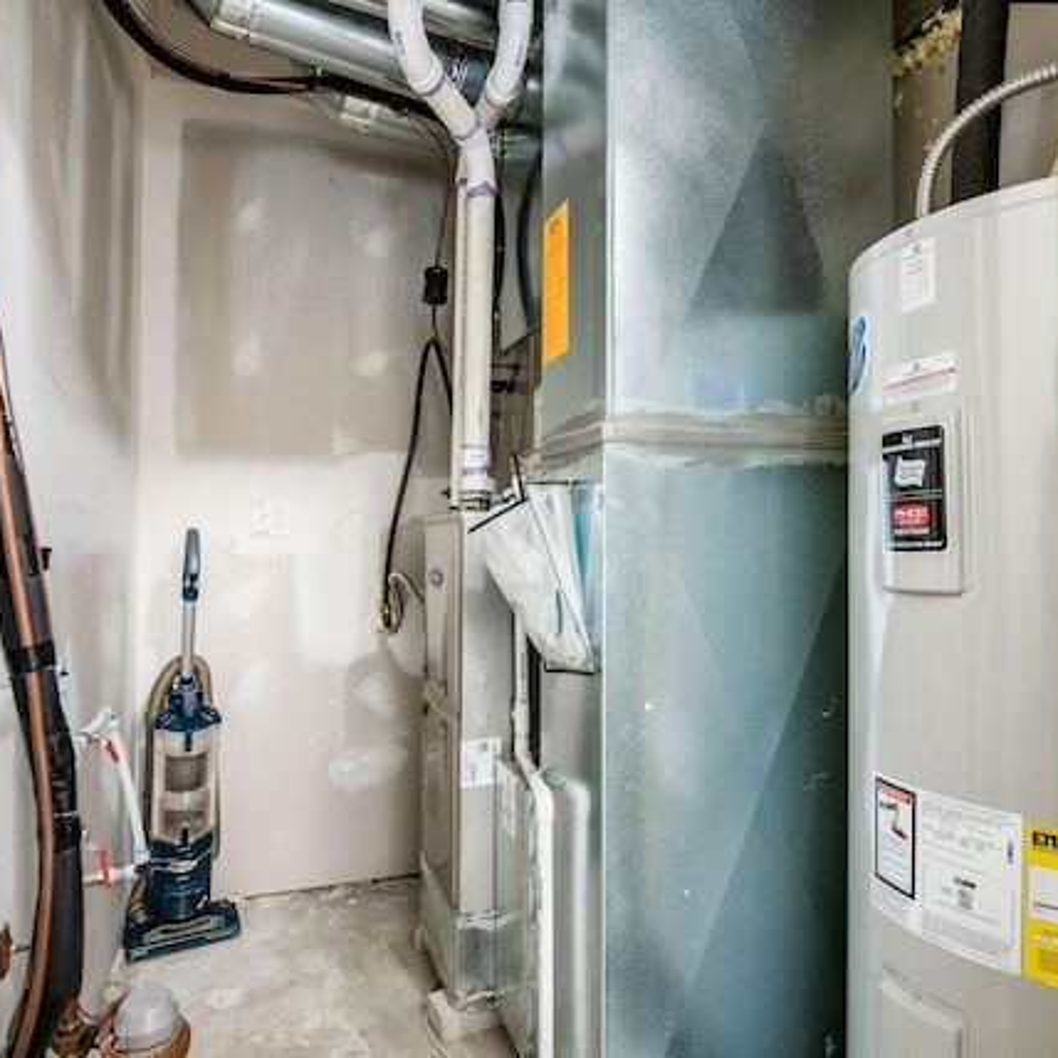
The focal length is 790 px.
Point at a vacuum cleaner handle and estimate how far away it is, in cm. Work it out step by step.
Location: (189, 604)
Opposite edges: (186, 685), (191, 530)
Span in pixels = sqrt((191 - 186)**2 + (685 - 530)**2) = 155 px
Actual span ~ 40.2 cm
Distance = focal length * actual span / span in pixels = 790 * 40.2 / 155 = 204.9 cm
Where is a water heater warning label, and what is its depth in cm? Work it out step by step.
Location: (950, 871)
Opposite edges: (873, 777), (1019, 970)
Span in pixels = sqrt((1019 - 873)**2 + (970 - 777)**2) = 242 px
Actual span ~ 31.0 cm
Distance = focal length * actual span / span in pixels = 790 * 31.0 / 242 = 101.2 cm
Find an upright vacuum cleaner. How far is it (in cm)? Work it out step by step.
Location: (179, 802)
Opposite edges: (174, 950), (194, 530)
Span in pixels = sqrt((194 - 174)**2 + (950 - 530)**2) = 420 px
Actual span ~ 108.0 cm
Distance = focal length * actual span / span in pixels = 790 * 108.0 / 420 = 203.1 cm
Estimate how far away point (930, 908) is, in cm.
102.1
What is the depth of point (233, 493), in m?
2.293
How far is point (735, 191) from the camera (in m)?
1.358
